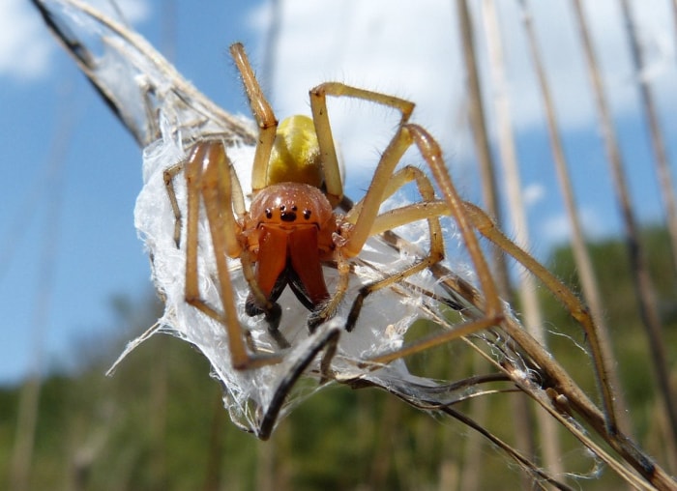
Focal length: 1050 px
Would the spider located at (331, 237) go between two walls 3 inches apart?
A. No
B. Yes
B. Yes
